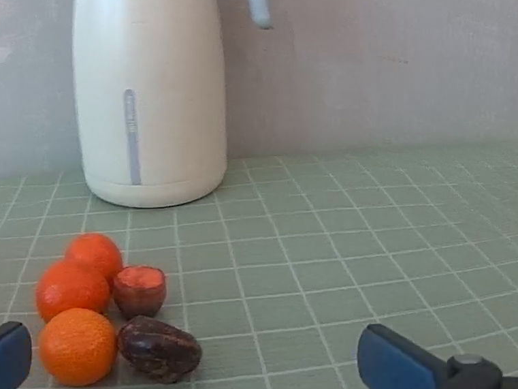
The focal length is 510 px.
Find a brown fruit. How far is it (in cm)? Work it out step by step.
Pixel: (164, 352)
Edge pixels: (119, 330), (194, 368)
Size in the image = √((194 - 119)² + (368 - 330)²) = 84 px
Real size ≈ 3.9 cm
Depth = focal length · real size / size in the image = 510 · 3.9 / 84 = 23.7 cm
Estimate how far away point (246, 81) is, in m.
0.499
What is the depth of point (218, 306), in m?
0.294
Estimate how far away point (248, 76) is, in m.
0.497
